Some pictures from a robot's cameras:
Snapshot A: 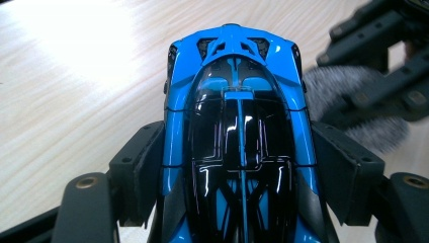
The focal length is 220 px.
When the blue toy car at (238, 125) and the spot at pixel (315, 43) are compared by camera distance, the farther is the spot at pixel (315, 43).
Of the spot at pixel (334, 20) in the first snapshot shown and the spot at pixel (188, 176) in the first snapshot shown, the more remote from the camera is the spot at pixel (334, 20) in the first snapshot shown.
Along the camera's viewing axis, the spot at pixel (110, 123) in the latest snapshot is 20.6 cm out.
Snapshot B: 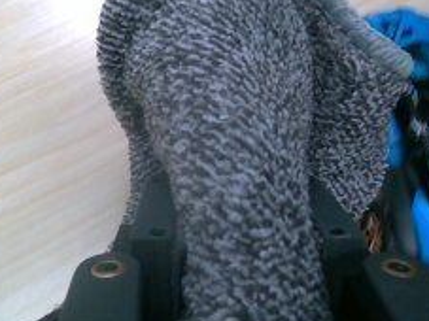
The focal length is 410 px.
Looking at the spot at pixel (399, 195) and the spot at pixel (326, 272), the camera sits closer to the spot at pixel (326, 272).
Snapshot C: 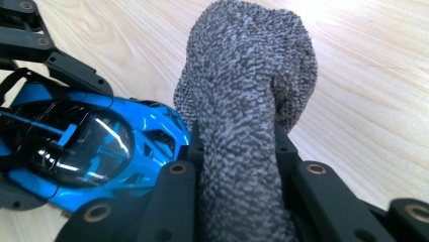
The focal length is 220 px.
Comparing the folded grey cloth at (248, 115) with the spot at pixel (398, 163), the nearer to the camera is the folded grey cloth at (248, 115).
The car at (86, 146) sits 10.9 cm from the camera.
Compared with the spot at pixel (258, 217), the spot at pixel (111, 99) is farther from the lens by 6.9 cm.
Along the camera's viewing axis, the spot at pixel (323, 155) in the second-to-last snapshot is 10.2 cm out.
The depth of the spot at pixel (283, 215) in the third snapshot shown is 6.2 cm.
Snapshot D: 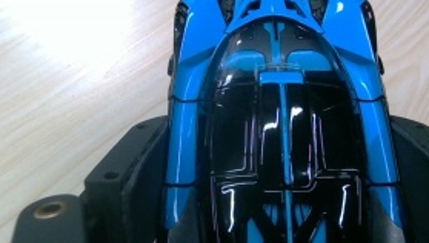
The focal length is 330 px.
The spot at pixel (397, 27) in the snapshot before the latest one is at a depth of 20.7 cm.
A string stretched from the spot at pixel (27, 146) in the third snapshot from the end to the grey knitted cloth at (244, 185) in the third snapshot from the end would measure 13.3 cm.
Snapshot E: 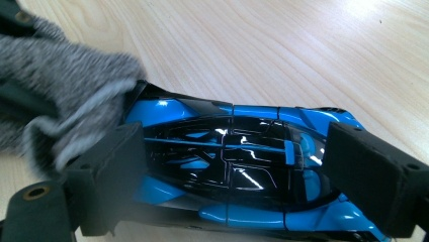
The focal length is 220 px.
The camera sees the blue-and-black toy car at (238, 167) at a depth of 9.3 cm.
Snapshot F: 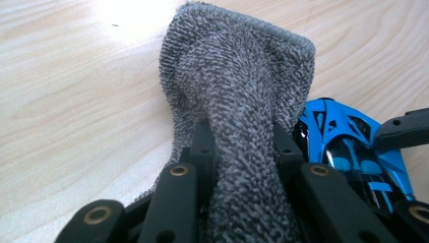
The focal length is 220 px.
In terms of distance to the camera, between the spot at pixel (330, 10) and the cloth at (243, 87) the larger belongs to the spot at pixel (330, 10).
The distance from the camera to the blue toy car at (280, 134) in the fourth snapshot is 8.0 cm.
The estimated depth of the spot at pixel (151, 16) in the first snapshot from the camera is 29.2 cm.
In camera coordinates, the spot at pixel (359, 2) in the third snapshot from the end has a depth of 9.7 cm.
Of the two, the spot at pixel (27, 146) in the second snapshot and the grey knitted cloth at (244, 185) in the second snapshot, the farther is the spot at pixel (27, 146) in the second snapshot.
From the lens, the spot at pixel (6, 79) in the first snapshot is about 22.1 cm away.
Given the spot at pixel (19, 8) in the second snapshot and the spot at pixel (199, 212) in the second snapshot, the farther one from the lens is the spot at pixel (19, 8) in the second snapshot.
